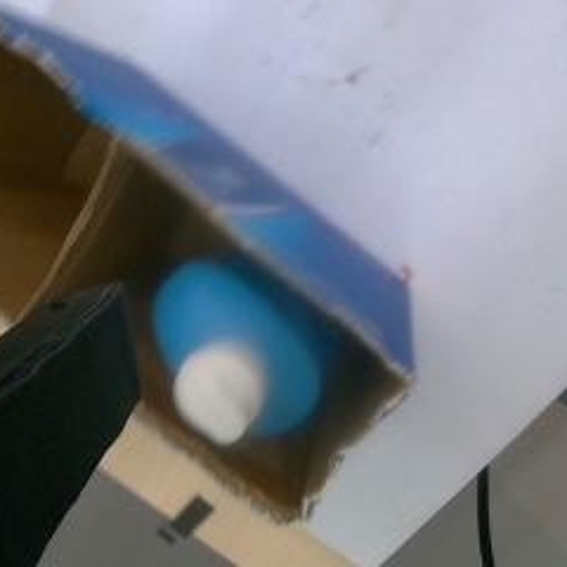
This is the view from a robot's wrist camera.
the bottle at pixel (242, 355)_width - 86 millimetres
